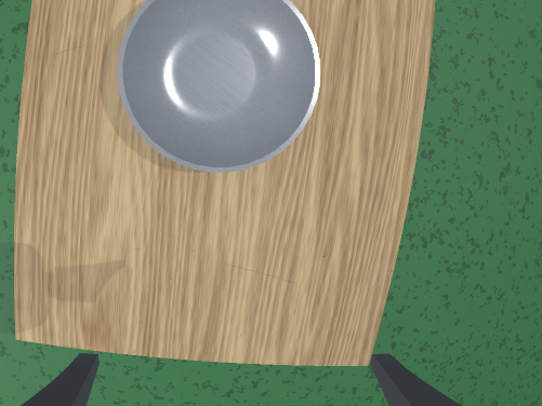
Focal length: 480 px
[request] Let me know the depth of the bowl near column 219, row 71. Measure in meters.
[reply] 0.287 m
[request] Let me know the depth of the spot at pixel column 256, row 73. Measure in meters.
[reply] 0.292 m
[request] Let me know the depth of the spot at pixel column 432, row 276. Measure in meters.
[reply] 0.357 m
